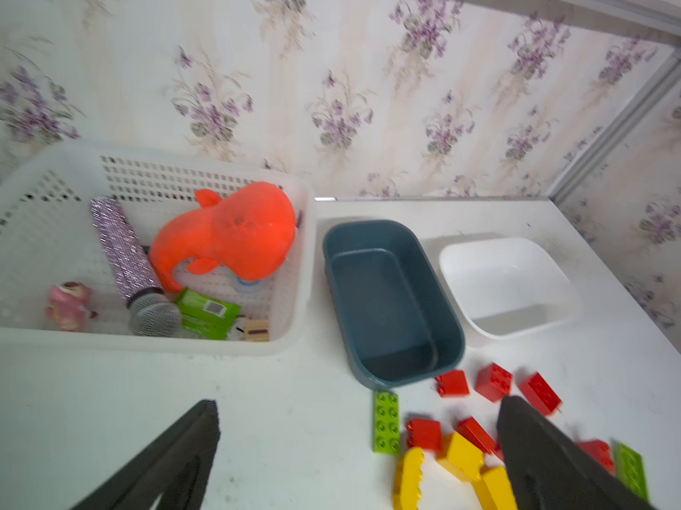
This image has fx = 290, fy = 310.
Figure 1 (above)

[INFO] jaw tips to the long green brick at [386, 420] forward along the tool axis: 17 cm.
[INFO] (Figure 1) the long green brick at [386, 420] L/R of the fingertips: Right.
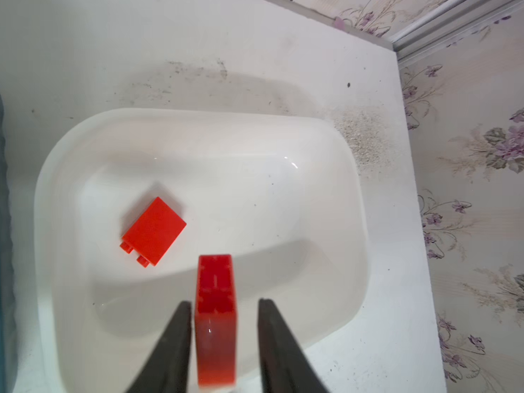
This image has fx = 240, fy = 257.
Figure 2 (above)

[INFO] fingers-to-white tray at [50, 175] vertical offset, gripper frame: Up: 4 cm.
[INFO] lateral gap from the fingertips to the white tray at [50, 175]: Left: 9 cm.
